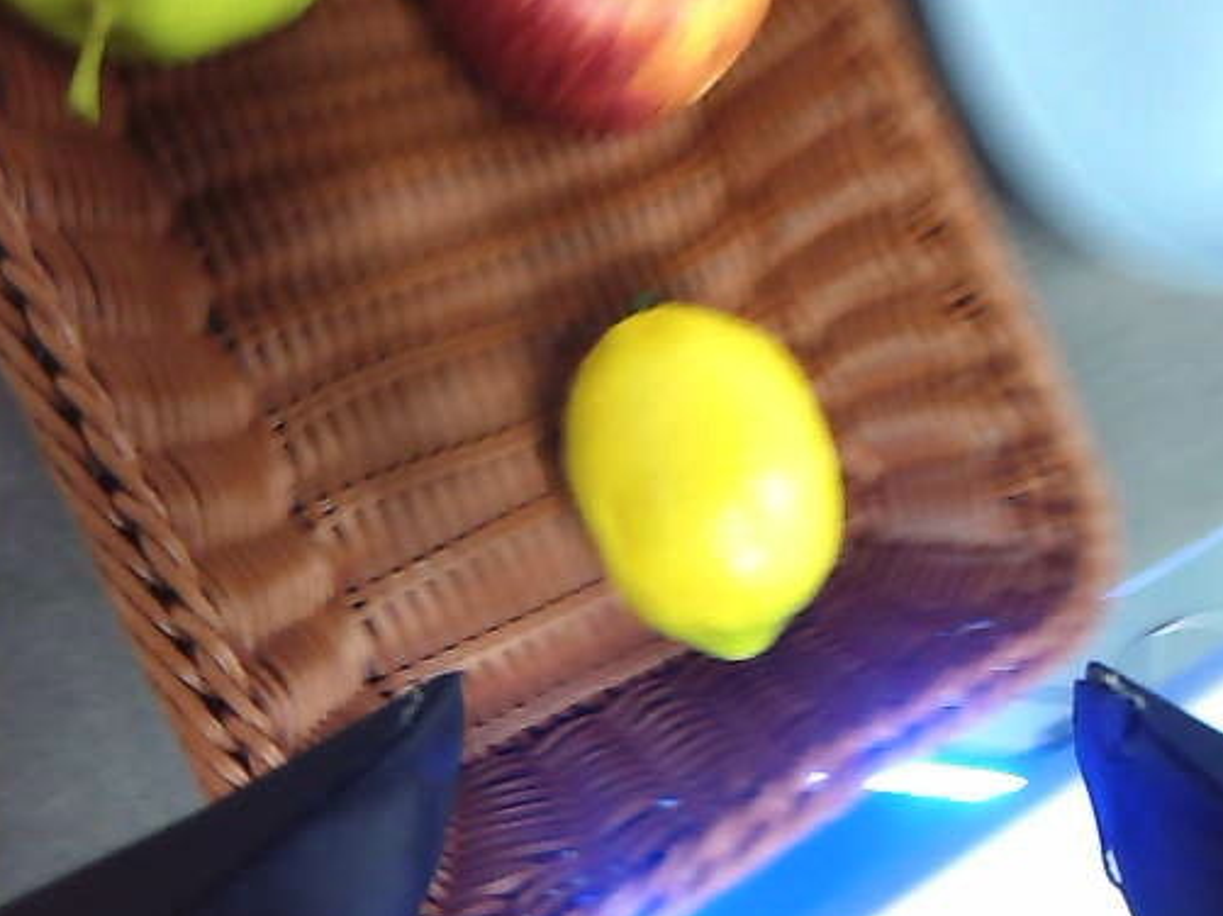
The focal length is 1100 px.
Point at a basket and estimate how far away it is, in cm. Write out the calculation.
Pixel: (369, 383)
Endpoints: (98, 565), (985, 198)
Size in pixels = √((985 − 98)² + (565 − 198)²) = 960 px
Real size ≈ 20.0 cm
Depth = focal length × real size ÷ size in pixels = 1100 × 20.0 ÷ 960 = 22.9 cm
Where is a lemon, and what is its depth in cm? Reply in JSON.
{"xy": [702, 478], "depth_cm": 22.6}
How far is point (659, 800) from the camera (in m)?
0.229
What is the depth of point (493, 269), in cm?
26.8
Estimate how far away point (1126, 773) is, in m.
0.114
